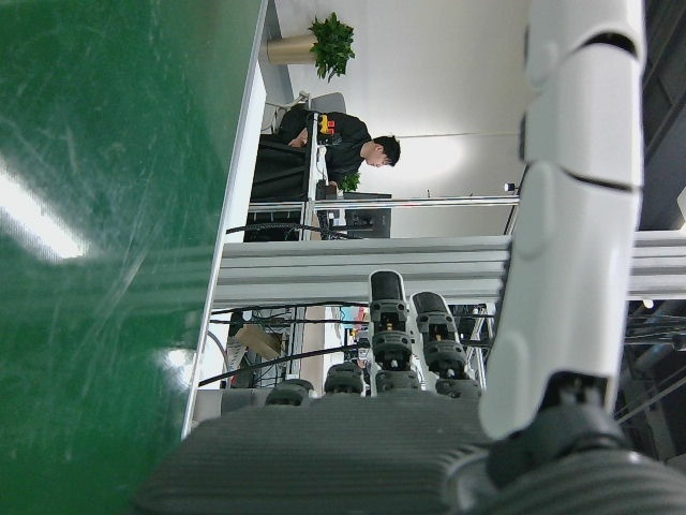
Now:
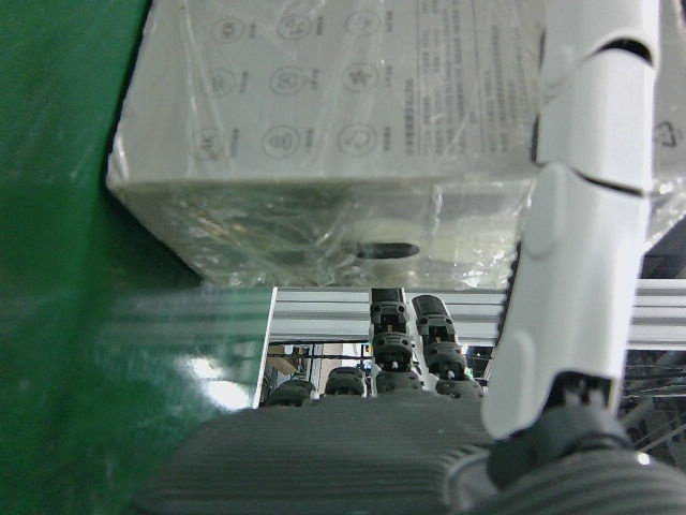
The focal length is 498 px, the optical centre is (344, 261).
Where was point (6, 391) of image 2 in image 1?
out of view
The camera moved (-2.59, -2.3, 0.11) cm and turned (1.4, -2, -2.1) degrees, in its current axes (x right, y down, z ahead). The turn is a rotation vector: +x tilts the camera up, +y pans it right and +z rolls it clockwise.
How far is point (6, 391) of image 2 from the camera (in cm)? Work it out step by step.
Match in image 1: out of view, so can't triangulate
Depth ≈ 10.2 cm
